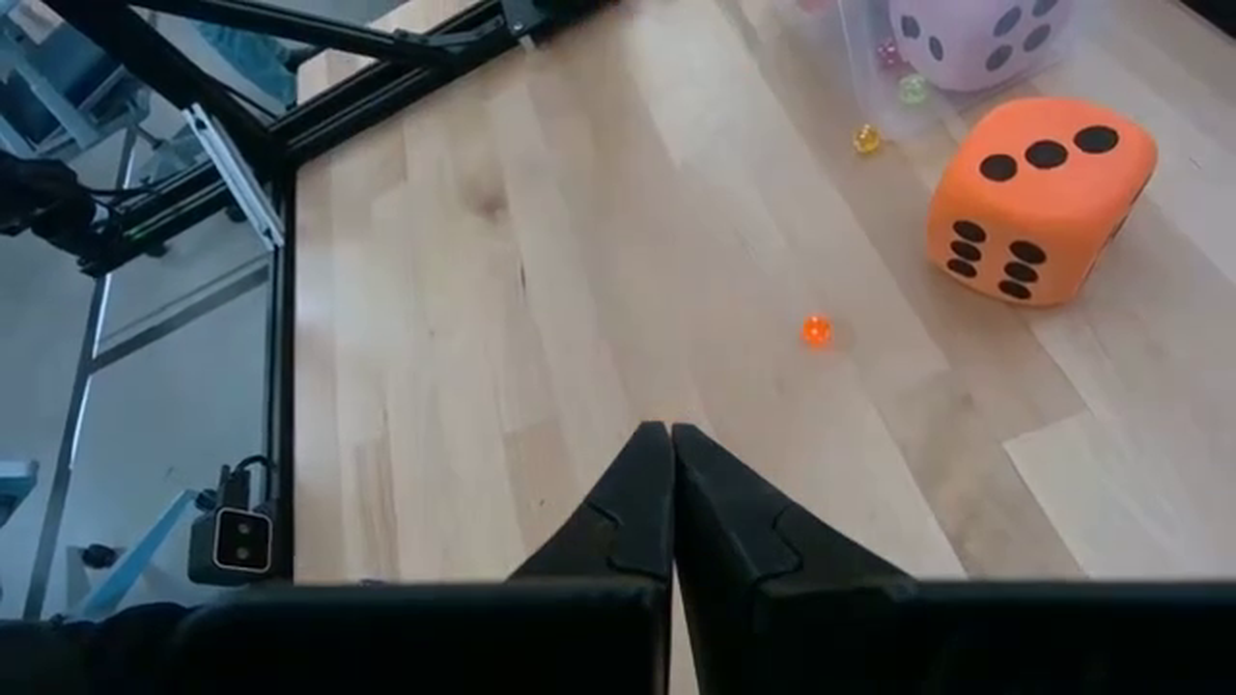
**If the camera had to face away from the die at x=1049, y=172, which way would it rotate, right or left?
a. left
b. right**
a.

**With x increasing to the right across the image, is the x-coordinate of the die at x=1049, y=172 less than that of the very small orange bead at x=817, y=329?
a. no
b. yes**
a.

